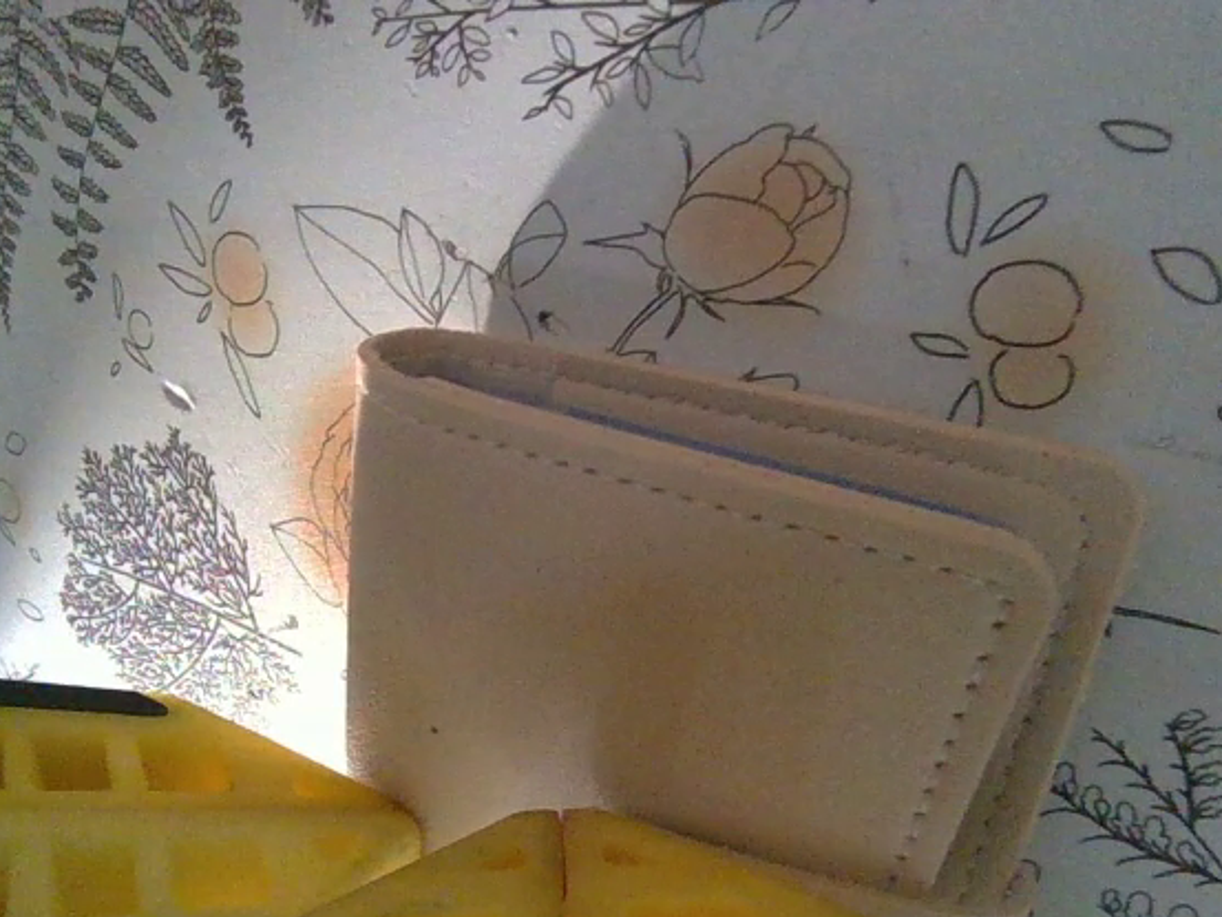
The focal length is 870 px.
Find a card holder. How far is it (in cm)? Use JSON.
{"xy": [783, 628], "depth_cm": 7.7}
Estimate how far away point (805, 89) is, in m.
0.080
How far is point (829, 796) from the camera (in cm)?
7.9
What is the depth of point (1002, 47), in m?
0.072
